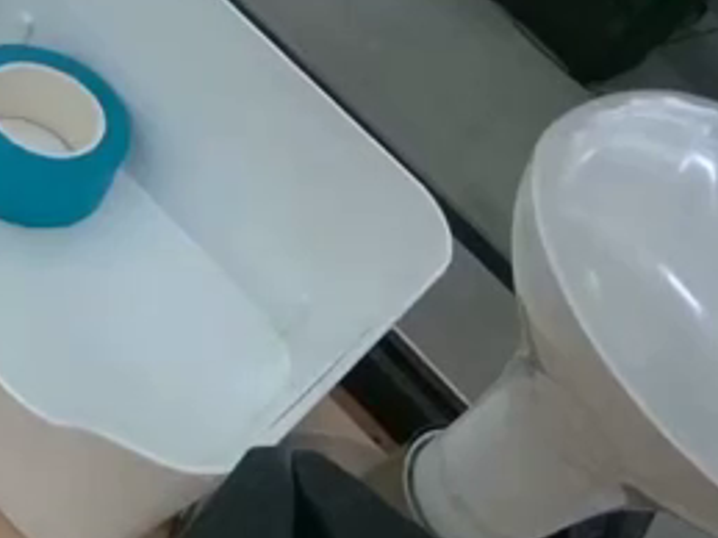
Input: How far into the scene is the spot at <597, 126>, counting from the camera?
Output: The camera sees the spot at <597, 126> at a depth of 16.8 centimetres.
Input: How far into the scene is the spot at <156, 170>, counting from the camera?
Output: The camera sees the spot at <156, 170> at a depth of 32.1 centimetres.
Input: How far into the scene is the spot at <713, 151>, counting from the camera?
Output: The camera sees the spot at <713, 151> at a depth of 17.4 centimetres.
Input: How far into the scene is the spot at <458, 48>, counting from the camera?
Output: The camera sees the spot at <458, 48> at a depth of 243.5 centimetres.
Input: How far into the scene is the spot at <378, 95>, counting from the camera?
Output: The camera sees the spot at <378, 95> at a depth of 210.5 centimetres.
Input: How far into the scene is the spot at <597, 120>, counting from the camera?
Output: The camera sees the spot at <597, 120> at a depth of 16.9 centimetres.
